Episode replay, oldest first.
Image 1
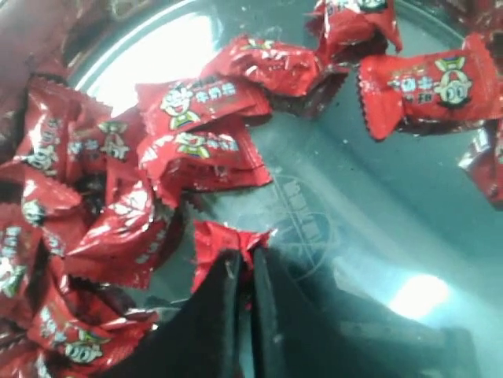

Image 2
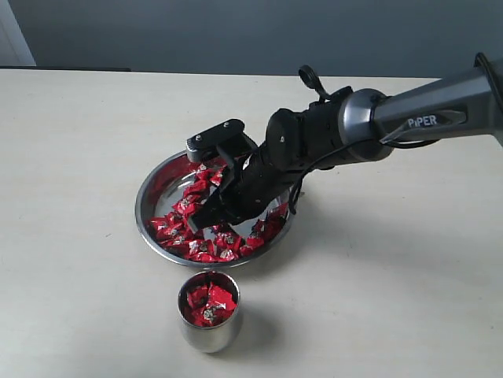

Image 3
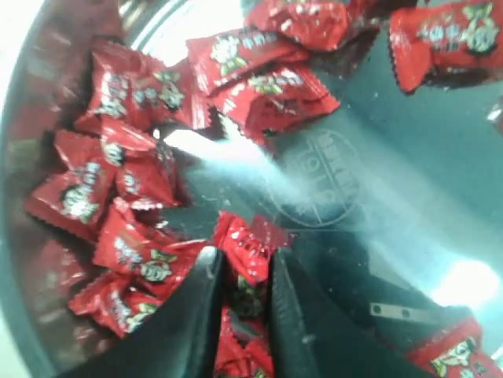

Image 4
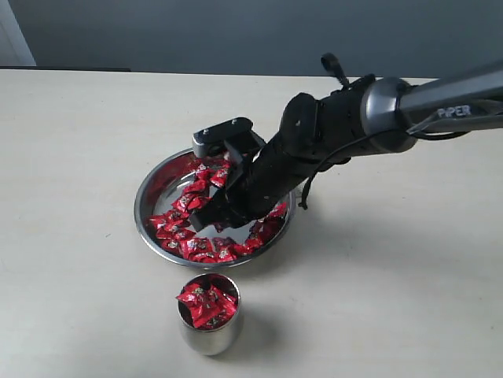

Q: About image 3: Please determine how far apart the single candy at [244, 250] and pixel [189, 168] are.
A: 2.5in
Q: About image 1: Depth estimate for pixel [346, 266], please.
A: 5.3in
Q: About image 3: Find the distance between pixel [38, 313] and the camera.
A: 5.4in
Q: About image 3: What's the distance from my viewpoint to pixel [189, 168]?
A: 6.4in
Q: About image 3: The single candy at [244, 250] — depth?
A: 4.2in
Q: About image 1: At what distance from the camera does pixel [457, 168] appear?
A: 5.2in
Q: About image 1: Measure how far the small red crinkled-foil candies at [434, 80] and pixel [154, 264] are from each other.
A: 4.3in
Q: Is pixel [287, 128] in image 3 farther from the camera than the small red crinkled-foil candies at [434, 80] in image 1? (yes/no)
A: yes
